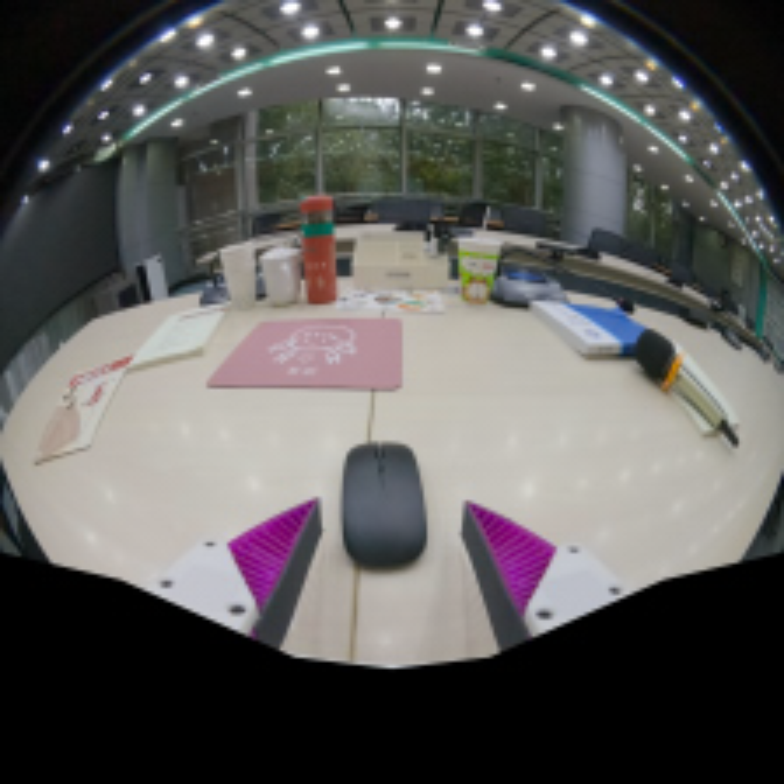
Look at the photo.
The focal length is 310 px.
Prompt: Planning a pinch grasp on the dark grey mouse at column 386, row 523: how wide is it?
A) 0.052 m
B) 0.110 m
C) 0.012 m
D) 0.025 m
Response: A) 0.052 m

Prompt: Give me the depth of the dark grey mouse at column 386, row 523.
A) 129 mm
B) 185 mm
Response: B) 185 mm

